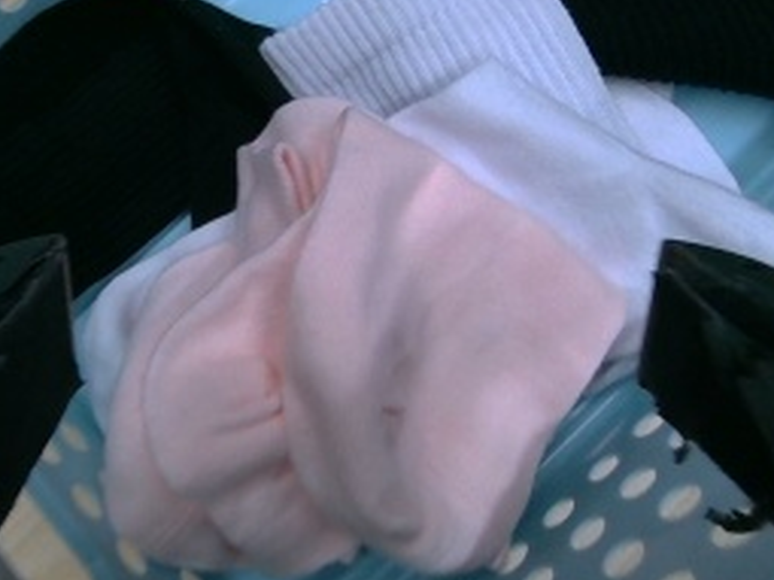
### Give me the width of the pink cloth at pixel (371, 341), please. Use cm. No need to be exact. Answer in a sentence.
Measured across, the pink cloth at pixel (371, 341) comes to 10 cm.

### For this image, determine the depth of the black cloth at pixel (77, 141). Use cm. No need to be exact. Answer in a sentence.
The black cloth at pixel (77, 141) appears at a camera distance of 19 cm.

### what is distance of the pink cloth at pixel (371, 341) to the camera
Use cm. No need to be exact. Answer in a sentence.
In this image, the depth of the pink cloth at pixel (371, 341) is roughly 14 cm.

